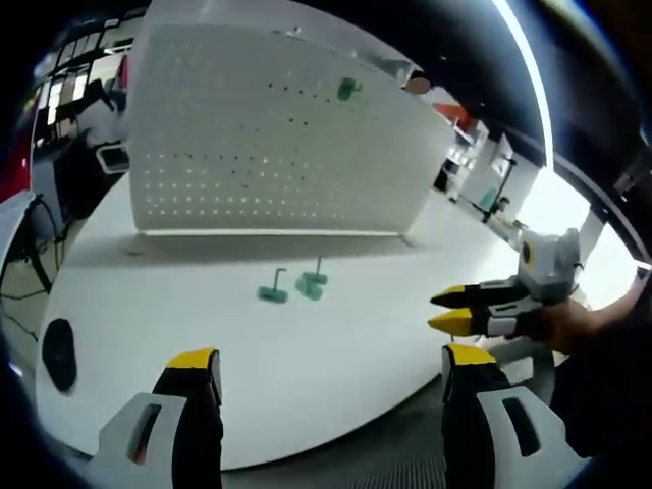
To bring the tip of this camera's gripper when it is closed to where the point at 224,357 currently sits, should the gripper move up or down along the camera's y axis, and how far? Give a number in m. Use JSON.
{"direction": "down", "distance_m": 0.077}

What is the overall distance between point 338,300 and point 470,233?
108.7 centimetres

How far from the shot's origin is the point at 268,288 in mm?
317

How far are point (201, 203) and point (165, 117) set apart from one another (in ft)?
0.550

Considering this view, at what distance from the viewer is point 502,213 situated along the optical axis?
10.797 ft

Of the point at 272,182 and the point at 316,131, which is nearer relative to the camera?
the point at 316,131

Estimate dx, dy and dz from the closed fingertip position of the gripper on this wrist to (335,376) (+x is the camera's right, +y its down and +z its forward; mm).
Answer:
(11, 110, 117)

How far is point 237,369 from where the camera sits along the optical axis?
207mm

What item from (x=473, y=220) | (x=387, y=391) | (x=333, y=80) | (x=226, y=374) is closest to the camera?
(x=226, y=374)

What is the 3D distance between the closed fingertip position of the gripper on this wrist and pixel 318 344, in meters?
0.169

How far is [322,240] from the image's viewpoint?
0.483 m

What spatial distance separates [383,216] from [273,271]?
33.9cm

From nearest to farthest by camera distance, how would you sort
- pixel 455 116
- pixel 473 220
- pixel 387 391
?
1. pixel 387 391
2. pixel 473 220
3. pixel 455 116

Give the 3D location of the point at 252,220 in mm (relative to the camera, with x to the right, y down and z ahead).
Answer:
(-149, -56, 401)

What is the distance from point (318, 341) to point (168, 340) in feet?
0.658

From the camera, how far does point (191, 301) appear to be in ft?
0.827

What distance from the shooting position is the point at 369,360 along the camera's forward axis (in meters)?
0.275

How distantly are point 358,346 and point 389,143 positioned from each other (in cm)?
40.2

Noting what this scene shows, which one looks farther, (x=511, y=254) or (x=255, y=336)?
(x=511, y=254)

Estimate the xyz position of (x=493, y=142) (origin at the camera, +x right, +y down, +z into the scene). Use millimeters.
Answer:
(3955, -2575, 3607)

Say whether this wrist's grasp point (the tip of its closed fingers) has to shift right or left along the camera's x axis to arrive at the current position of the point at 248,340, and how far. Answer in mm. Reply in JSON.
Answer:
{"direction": "left", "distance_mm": 99}

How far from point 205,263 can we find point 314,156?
267 millimetres

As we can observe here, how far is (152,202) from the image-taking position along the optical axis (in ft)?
0.902

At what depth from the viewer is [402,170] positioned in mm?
486

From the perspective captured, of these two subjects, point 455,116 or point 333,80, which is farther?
point 455,116

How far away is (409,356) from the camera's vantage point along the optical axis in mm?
297

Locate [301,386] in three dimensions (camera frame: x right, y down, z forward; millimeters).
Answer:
(-33, 161, 217)
